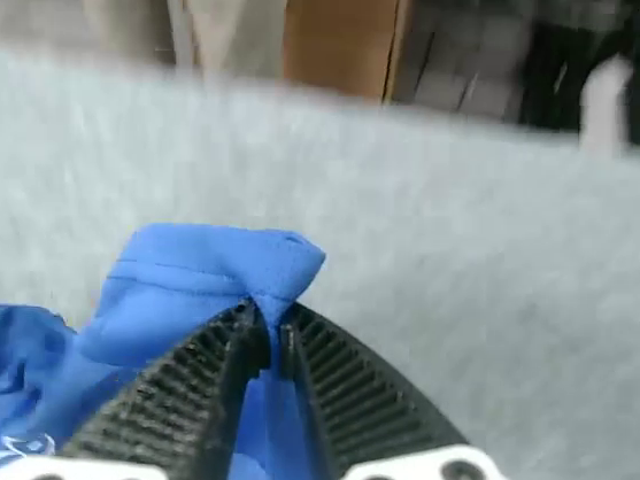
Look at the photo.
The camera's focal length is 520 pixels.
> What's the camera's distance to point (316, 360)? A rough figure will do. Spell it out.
One hundred nine millimetres
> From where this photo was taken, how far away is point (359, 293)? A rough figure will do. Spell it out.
Three hundred seventy-two millimetres
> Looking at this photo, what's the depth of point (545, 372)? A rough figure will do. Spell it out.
Three hundred forty-one millimetres
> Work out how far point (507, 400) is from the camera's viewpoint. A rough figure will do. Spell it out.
Three hundred thirty-five millimetres
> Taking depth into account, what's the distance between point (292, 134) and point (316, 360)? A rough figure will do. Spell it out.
Three hundred forty-eight millimetres
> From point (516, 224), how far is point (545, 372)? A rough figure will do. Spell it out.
One hundred six millimetres
